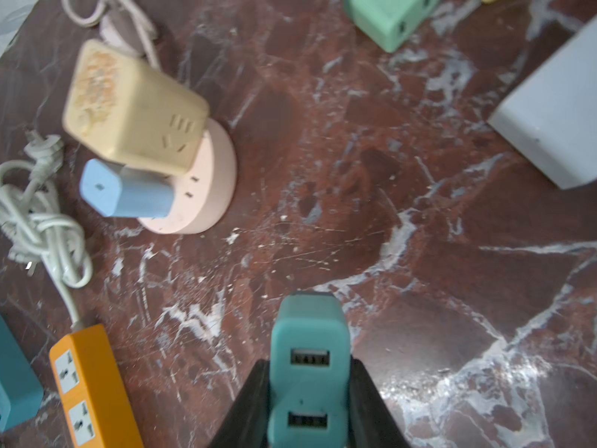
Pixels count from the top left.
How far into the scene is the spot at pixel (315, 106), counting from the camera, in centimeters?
18.9 centimeters

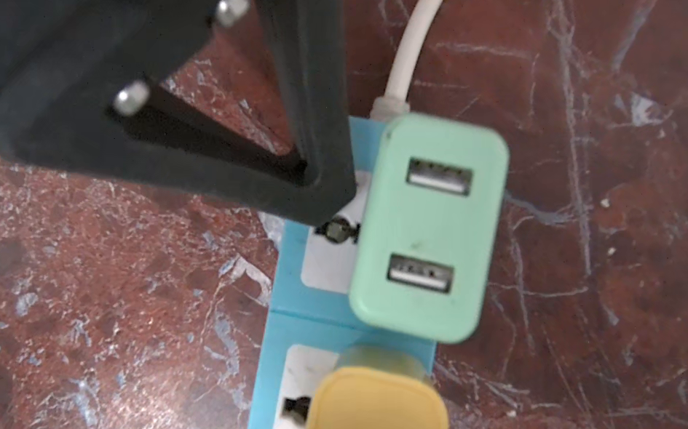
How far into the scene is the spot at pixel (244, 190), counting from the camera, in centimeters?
11.2 centimeters

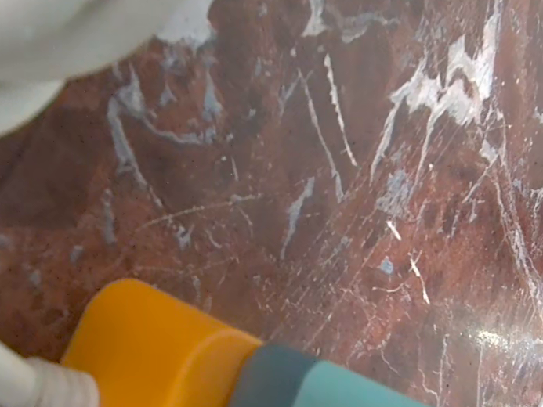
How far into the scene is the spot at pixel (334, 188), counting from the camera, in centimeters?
15.1 centimeters

